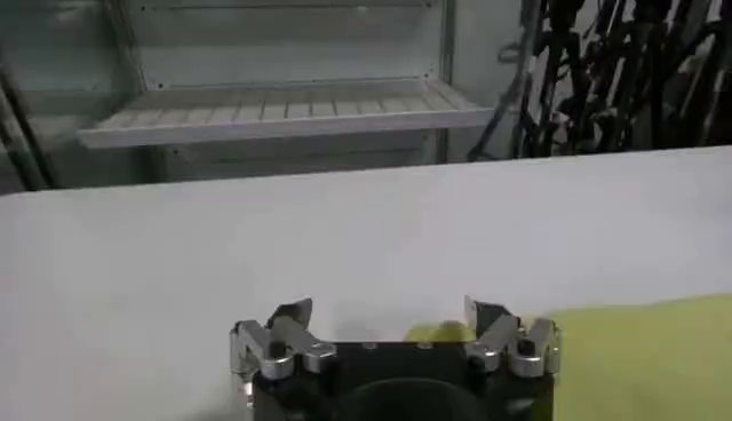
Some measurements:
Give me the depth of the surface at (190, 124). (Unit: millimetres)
814 millimetres
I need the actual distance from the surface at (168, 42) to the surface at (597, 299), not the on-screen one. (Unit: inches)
46.2 inches
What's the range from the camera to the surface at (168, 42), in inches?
40.5 inches
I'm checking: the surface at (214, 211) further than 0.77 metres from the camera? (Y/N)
N
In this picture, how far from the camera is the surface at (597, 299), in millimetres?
246 millimetres
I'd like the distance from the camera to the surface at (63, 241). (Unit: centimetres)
30.9 centimetres
